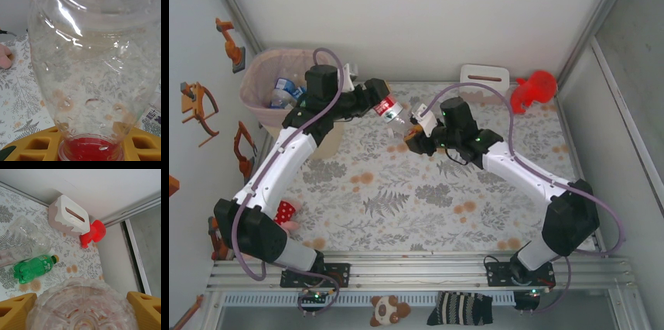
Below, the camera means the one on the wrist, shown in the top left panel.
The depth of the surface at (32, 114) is 0.36 metres.
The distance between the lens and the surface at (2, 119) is 0.36 metres.
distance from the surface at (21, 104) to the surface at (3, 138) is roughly 0.09 metres
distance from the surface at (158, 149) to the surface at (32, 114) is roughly 0.34 metres
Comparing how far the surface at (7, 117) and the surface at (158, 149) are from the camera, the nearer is the surface at (158, 149).
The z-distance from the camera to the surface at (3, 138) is 0.33 metres.
